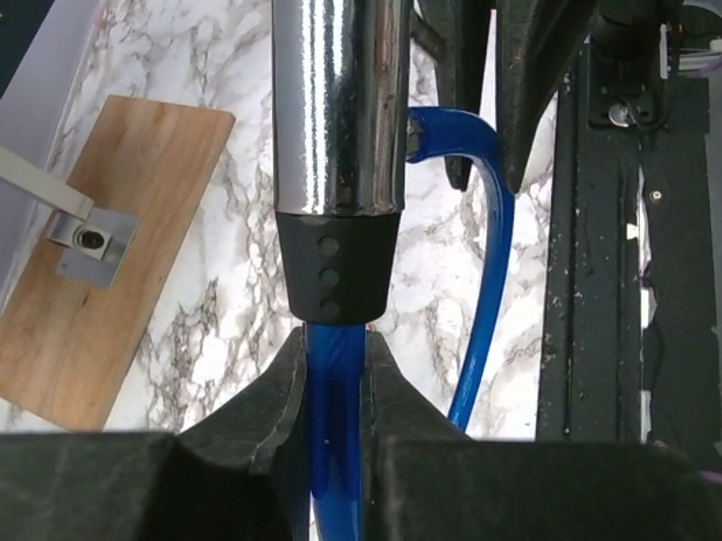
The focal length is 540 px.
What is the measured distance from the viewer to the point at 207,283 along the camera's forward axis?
2.130 ft

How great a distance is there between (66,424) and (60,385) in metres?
0.049

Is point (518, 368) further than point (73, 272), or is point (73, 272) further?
point (73, 272)

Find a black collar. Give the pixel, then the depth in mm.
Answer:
(335, 264), 95 mm

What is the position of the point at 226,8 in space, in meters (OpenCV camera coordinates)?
(-0.198, -0.386, 0.790)

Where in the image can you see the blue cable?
(335, 409)

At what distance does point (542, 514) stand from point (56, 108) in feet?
3.165

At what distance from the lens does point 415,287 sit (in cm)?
57.2

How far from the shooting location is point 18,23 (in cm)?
41.4

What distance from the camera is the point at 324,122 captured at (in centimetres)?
8.8

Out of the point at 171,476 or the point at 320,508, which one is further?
the point at 320,508

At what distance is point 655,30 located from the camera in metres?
0.540

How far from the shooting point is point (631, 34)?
0.537 meters

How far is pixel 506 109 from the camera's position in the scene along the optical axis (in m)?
0.159

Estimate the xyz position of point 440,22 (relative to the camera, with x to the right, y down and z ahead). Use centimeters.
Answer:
(2.4, -7.4, 16.0)

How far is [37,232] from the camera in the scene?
75.3 centimetres

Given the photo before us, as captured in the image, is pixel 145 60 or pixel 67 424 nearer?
pixel 67 424

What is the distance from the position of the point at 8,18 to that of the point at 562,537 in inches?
20.21

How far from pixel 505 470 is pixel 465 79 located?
0.157 m
